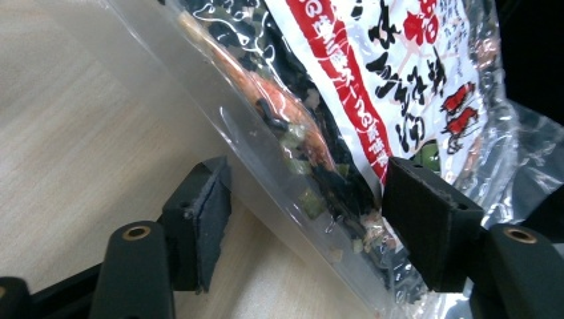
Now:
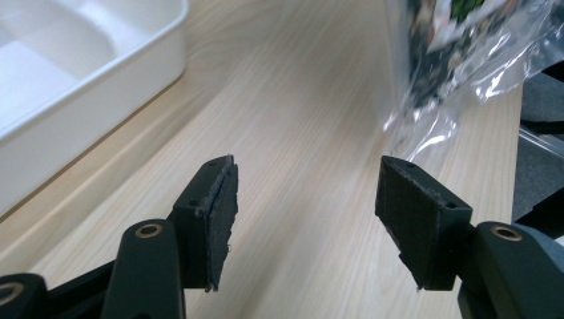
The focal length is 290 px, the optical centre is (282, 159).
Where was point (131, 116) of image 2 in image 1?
out of view
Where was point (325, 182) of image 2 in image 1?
out of view
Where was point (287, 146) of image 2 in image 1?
hidden
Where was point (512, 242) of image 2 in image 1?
on the gripper
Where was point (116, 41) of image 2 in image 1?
out of view
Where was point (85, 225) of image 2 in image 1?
out of view
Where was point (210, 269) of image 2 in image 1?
on the gripper
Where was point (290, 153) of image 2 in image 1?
hidden
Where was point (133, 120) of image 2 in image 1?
out of view
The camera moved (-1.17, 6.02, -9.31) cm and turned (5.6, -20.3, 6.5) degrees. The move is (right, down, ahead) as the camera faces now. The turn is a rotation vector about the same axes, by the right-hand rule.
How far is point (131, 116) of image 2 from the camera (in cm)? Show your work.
In image 1: out of view, so can't triangulate
Estimated depth: about 18.8 cm
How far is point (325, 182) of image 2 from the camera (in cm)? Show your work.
In image 1: out of view, so can't triangulate
Estimated depth: about 18.8 cm
